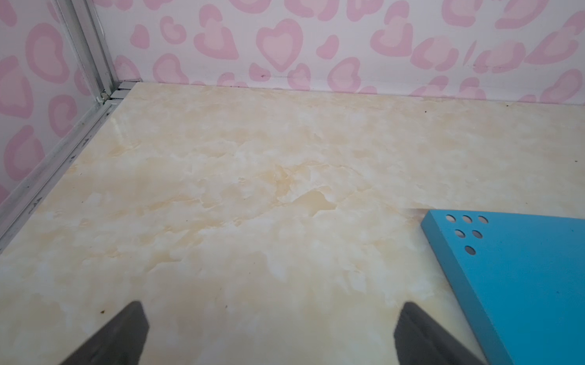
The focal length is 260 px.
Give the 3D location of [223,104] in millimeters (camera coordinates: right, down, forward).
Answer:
(-102, -108, 375)

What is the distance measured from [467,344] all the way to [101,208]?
31.6 centimetres

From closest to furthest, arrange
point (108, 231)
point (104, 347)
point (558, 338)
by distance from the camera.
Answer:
point (104, 347) → point (558, 338) → point (108, 231)

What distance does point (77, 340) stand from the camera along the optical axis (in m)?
0.168

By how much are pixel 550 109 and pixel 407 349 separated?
54.7 cm

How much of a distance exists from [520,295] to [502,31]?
39.3cm

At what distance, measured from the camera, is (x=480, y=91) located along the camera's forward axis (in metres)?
0.481

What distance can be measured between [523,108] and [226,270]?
0.514 m

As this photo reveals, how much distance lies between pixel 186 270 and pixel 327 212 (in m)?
0.136

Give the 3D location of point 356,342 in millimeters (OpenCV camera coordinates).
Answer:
(42, 101, 190)

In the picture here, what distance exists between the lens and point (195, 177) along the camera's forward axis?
274 mm

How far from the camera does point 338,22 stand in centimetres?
39.4

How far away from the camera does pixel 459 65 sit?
0.452 m

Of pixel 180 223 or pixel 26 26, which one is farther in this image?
pixel 26 26

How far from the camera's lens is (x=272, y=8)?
37.4 cm

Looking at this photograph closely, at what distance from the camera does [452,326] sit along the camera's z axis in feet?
0.687

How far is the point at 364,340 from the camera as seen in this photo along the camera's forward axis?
0.192 metres

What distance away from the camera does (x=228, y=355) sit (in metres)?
0.175

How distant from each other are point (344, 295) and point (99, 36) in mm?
473

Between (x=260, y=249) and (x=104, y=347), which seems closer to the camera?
(x=104, y=347)

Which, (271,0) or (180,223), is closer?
(180,223)

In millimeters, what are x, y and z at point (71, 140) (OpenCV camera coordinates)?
(-325, -58, 356)

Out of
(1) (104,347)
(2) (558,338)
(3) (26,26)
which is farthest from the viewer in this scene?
(3) (26,26)
